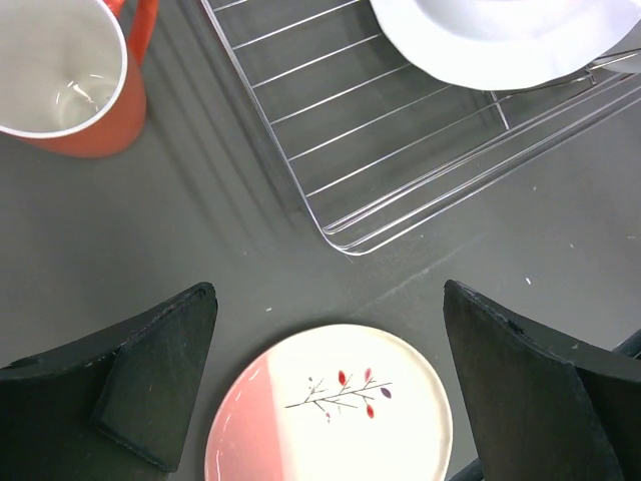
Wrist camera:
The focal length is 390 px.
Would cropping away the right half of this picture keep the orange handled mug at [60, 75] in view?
Yes.

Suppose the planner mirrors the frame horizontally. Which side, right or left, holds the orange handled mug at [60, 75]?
Right.

